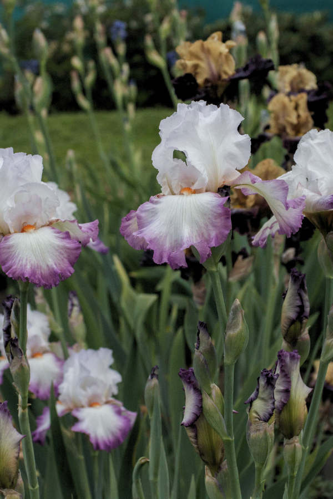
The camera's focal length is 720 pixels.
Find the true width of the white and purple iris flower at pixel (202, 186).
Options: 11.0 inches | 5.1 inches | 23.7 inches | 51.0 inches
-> 5.1 inches
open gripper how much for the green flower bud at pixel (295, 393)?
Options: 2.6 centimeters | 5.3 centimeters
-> 2.6 centimeters
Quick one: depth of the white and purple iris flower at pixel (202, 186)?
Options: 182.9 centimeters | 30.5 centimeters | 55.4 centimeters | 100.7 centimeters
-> 55.4 centimeters
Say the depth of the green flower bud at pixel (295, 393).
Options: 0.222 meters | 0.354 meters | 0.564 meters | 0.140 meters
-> 0.564 meters
